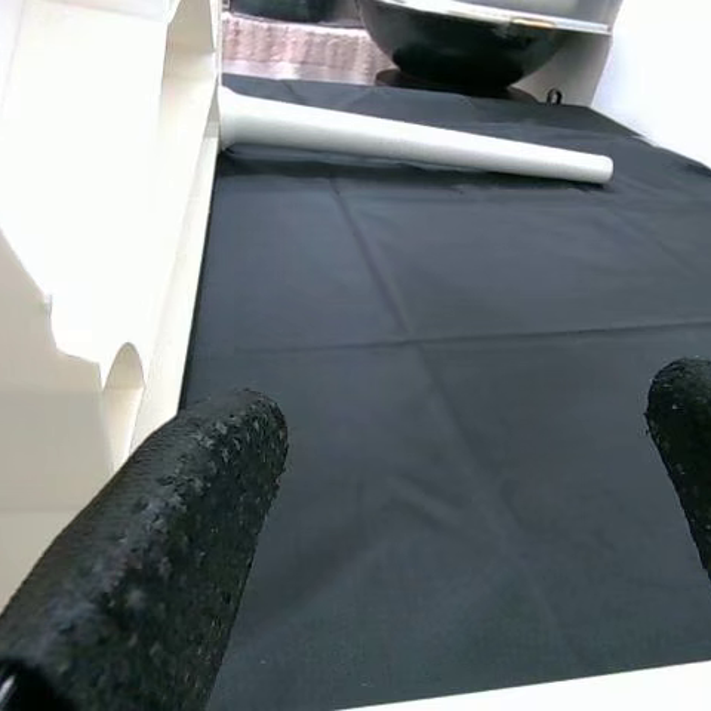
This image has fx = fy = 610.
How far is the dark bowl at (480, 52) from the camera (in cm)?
98.6
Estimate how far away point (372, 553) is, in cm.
21.7
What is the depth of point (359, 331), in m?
0.336
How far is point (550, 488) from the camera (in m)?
0.256
